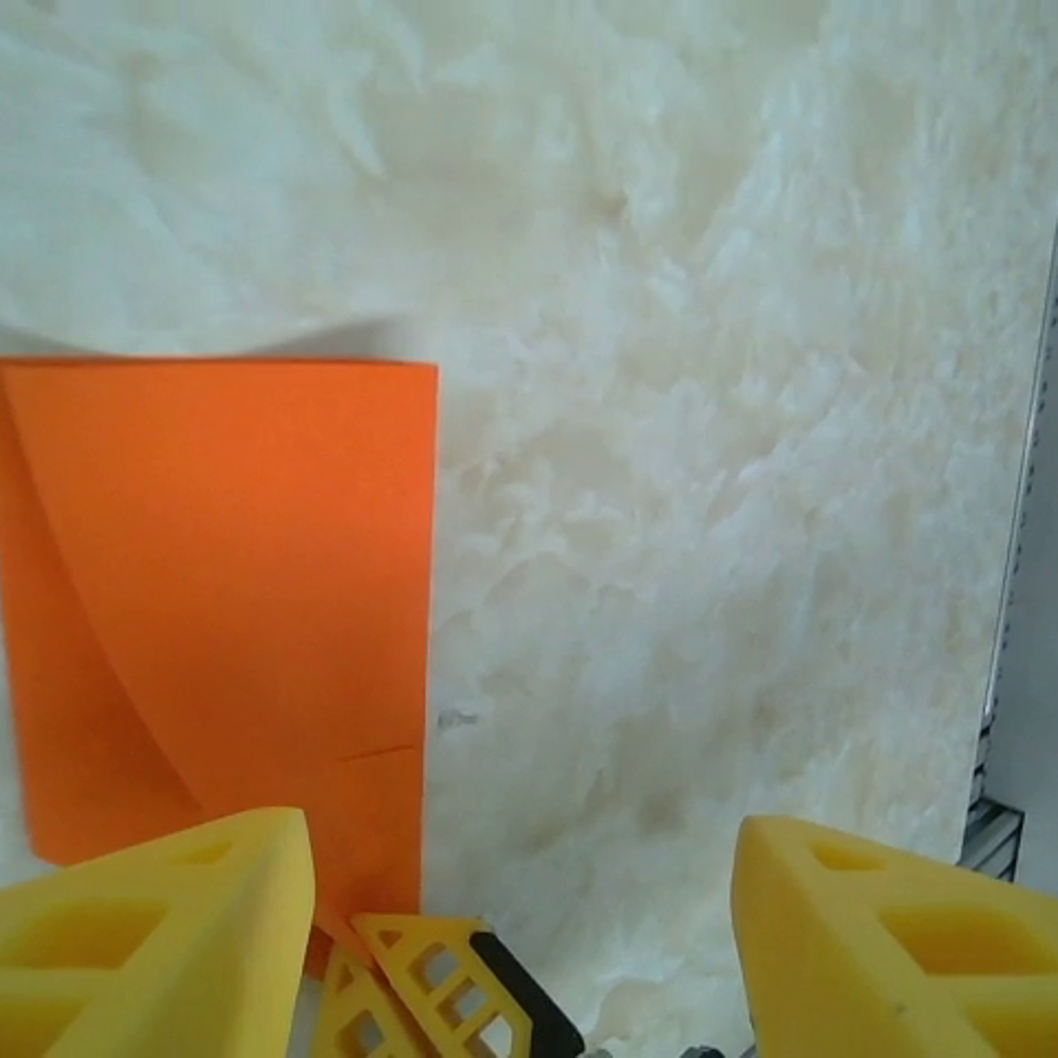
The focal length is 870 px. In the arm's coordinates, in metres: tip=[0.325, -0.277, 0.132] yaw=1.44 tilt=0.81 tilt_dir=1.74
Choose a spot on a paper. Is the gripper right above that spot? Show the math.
Paper: pixel (223, 574)
Going straight down, the gripper lands at: (111, 608)
Offset right in the image ≈ 0.024 m
Offset up in the image ≈ 0.002 m
Image right, in the arm's axes = (cos(yaw), sin(yaw)) = (cos(1.44), sin(1.44)) = (0.130, 0.991)
Image up, in the arm's axes = (-sin(yaw), cos(yaw)) = (-0.991, 0.130)
Move = offset right × image right + offset up × image up = 0.024 × (0.130, 0.991) + 0.002 × (-0.991, 0.130) = (0.001, 0.024) m
Target = tip + move = (0.325, -0.277) + (0.001, 0.024) = (0.326, -0.253) m
Distance to move = √(0.001² + 0.024²) = 0.024 m
Lined up (within 0.02 m)? 0.024 ≥ 0.02, so no
